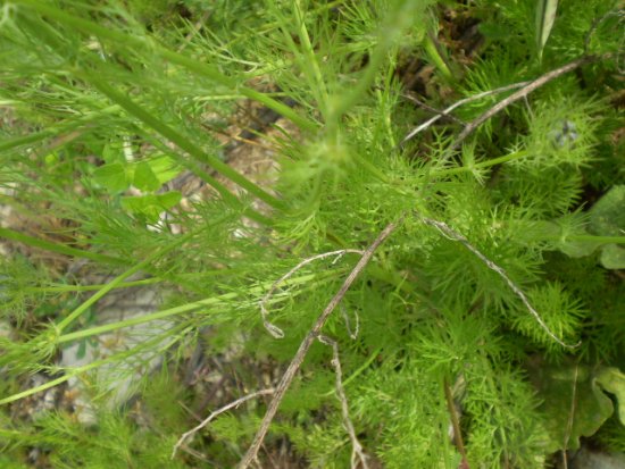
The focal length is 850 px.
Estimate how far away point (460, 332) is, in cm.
41.6
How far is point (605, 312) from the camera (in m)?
0.45
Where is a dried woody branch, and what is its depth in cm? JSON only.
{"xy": [500, 103], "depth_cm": 38.5}
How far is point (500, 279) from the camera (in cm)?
40.0
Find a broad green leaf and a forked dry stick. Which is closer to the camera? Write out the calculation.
Broad green leaf: pixel (567, 399), depth ~ 45.6 cm
Forked dry stick: pixel (498, 270), depth ~ 35.4 cm
Comparison: 35.4 < 45.6
Closer to the camera: forked dry stick
